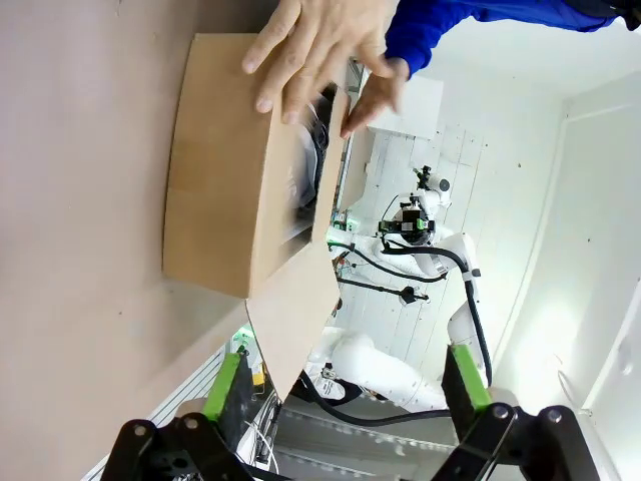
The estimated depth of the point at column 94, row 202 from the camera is 24 cm.
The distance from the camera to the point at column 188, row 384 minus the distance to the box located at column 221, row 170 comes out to 17 cm.
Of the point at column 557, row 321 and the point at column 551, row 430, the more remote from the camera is the point at column 557, row 321.
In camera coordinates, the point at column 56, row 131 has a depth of 19 cm.
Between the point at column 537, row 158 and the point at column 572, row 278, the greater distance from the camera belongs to the point at column 537, row 158.
